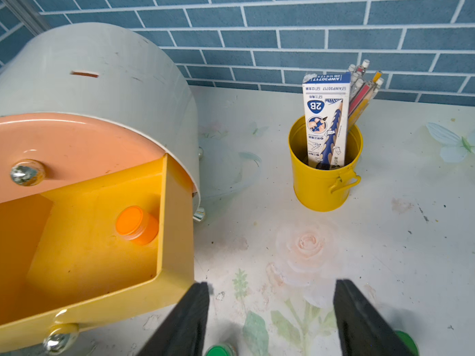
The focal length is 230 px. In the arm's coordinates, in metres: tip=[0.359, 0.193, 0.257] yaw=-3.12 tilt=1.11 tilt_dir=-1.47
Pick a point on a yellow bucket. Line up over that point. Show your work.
Yellow bucket: pixel (321, 188)
Going straight down, the gripper lands at: (299, 326)
Offset right in the picture ≈ 0.046 m
Offset up in the picture ≈ 0.142 m
Picture right, in the arm's axes = (cos(yaw), sin(yaw)) = (cos(-3.12), sin(-3.12)) = (-1.000, -0.022)
Picture up, in the arm's axes = (-sin(yaw), cos(yaw)) = (0.022, -1.000)
Move = offset right * picture right + offset up * picture up = 0.046 * (-1.000, -0.022) + 0.142 * (0.022, -1.000) = (-0.043, -0.143) m
Target = tip + move = (0.359, 0.193) + (-0.043, -0.143) = (0.316, 0.050) m
Length of the move = sqrt((-0.043)^2 + (-0.143)^2) = 0.149 m
Lined up before the move (within 0.02 m)? 0.149 >= 0.02, so no
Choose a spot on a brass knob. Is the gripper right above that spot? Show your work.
Brass knob: pixel (29, 172)
Going straight down, the gripper lands at: (299, 326)
Offset right in the picture ≈ -0.222 m
Offset up in the picture ≈ 0.098 m
Picture right, in the arm's axes = (cos(yaw), sin(yaw)) = (cos(-3.12), sin(-3.12)) = (-1.000, -0.022)
Picture up, in the arm's axes = (-sin(yaw), cos(yaw)) = (0.022, -1.000)
Move = offset right * picture right + offset up * picture up = -0.222 * (-1.000, -0.022) + 0.098 * (0.022, -1.000) = (0.224, -0.093) m
Target = tip + move = (0.359, 0.193) + (0.224, -0.093) = (0.583, 0.100) m
Length of the move = sqrt(0.224^2 + (-0.093)^2) = 0.243 m
Lined up (within 0.02 m)? 0.243 >= 0.02, so no
